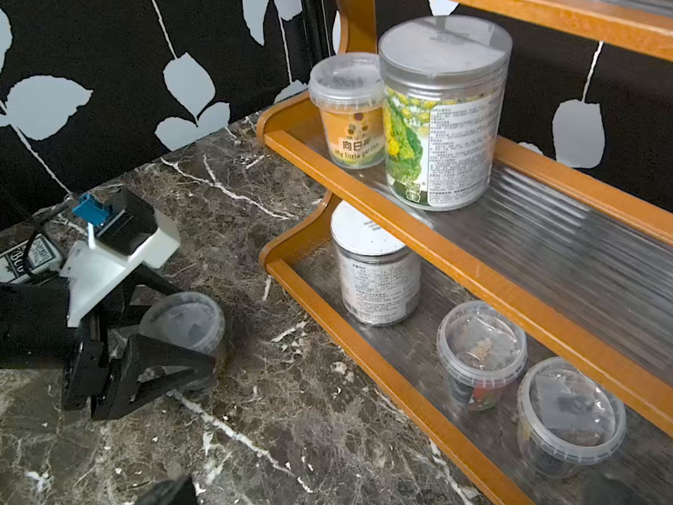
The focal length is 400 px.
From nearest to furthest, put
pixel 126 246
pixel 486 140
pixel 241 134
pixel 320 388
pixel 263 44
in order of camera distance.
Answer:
pixel 486 140 < pixel 126 246 < pixel 320 388 < pixel 241 134 < pixel 263 44

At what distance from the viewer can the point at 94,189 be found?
66.3cm

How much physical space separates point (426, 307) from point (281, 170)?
327 millimetres

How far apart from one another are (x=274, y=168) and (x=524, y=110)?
1.244 ft

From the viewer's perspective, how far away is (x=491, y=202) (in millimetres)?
300

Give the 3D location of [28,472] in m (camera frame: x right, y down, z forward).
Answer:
(-0.263, 0.178, 0.377)

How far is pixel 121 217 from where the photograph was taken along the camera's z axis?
301 millimetres

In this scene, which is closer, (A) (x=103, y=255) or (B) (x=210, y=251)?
(A) (x=103, y=255)

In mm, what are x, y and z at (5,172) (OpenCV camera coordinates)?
(-468, -106, 642)

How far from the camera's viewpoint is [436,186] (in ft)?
0.931

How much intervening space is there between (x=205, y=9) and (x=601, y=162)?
0.645 m

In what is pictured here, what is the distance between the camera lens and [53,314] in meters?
0.310

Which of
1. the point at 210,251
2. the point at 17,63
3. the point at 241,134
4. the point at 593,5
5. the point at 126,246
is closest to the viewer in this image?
the point at 593,5

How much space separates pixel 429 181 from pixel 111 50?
1.919 feet

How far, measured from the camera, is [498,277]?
0.806ft

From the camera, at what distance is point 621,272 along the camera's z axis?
241 mm

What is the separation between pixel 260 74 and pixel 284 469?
67.8 cm

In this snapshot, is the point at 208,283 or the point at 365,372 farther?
the point at 208,283

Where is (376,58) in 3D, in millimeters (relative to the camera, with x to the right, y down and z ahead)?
(35, -147, 331)

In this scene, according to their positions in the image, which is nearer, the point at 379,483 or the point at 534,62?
the point at 379,483

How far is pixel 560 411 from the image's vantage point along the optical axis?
0.262 metres

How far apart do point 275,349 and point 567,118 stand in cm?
45.5

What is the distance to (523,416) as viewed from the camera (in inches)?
10.41
